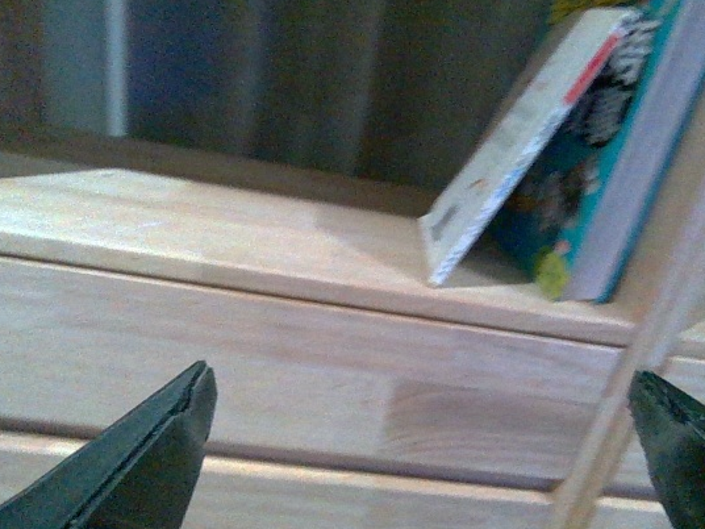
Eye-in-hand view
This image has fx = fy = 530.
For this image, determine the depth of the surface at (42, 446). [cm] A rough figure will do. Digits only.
41
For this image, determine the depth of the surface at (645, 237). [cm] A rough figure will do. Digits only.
36
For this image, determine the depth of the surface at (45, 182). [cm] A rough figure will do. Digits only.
43
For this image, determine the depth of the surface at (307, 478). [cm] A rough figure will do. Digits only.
42
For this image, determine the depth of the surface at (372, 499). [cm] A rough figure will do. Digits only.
43
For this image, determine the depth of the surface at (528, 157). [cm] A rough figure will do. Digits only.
34
